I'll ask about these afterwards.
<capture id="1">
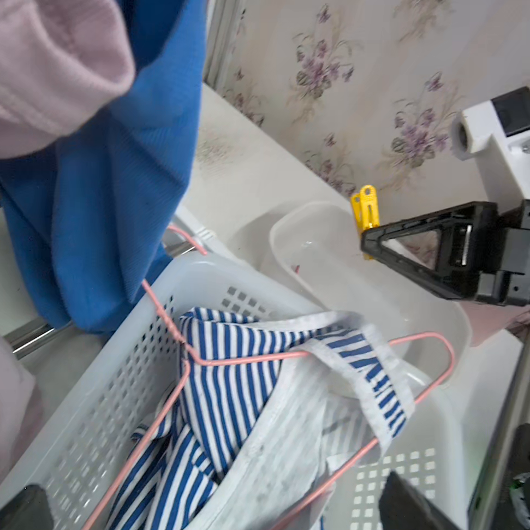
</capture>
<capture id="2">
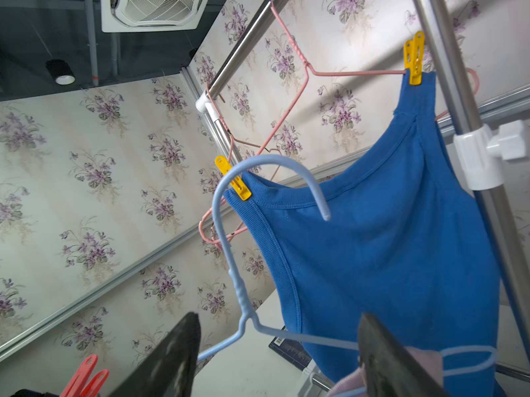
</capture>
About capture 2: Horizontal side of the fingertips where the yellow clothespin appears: right
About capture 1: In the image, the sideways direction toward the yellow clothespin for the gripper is right.
